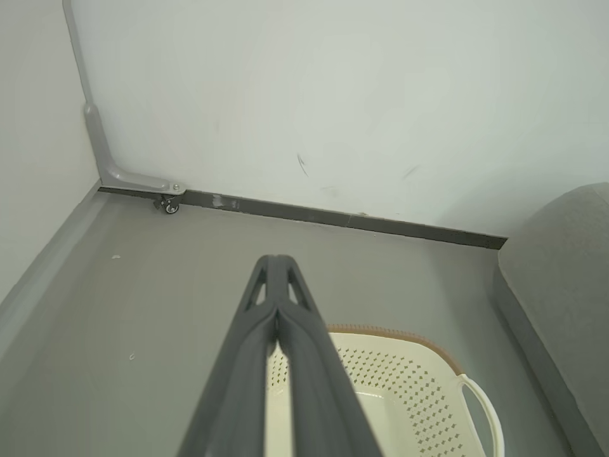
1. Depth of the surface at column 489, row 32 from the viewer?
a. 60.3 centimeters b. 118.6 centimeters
a. 60.3 centimeters
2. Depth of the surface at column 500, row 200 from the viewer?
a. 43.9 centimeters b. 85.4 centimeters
b. 85.4 centimeters
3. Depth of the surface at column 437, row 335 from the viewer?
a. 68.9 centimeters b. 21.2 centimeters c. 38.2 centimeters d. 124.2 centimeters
a. 68.9 centimeters
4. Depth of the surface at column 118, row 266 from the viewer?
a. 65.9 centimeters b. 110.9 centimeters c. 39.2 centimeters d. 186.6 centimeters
a. 65.9 centimeters
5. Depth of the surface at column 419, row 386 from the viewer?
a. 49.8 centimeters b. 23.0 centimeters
a. 49.8 centimeters
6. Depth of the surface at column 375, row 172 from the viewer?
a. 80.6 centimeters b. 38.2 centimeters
a. 80.6 centimeters
